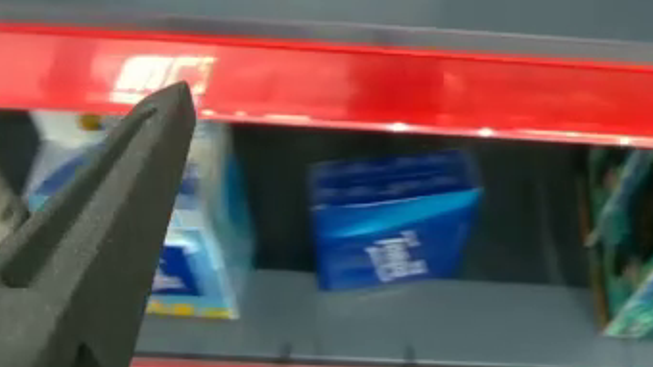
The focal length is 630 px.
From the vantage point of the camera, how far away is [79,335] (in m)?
0.08

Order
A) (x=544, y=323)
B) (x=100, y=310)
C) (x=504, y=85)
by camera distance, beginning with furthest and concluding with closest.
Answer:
(x=544, y=323) → (x=504, y=85) → (x=100, y=310)

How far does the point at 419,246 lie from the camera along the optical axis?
0.60m

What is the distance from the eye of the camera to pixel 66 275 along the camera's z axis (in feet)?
0.28

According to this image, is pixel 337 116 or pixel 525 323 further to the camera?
pixel 525 323

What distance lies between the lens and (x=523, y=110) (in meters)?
0.28

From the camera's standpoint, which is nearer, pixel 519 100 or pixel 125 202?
pixel 125 202

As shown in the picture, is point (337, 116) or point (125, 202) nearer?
point (125, 202)

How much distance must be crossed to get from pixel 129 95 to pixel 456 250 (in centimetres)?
40.7

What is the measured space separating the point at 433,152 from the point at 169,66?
0.33 meters

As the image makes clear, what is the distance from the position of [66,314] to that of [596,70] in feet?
0.84

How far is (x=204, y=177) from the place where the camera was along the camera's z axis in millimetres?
505

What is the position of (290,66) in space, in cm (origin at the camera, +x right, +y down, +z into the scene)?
(-1.5, -5.3, 28.2)

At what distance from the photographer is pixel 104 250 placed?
91 millimetres

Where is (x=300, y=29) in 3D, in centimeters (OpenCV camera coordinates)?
(-1.1, -6.9, 28.2)

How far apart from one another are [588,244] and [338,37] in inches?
19.02

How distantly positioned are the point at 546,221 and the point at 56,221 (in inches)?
26.16

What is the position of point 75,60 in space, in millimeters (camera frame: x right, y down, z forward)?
(-111, -56, 289)

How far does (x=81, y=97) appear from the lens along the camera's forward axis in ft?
0.97

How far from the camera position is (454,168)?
0.55 m

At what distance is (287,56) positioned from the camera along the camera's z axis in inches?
11.05

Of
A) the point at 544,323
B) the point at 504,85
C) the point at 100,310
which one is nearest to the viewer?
the point at 100,310
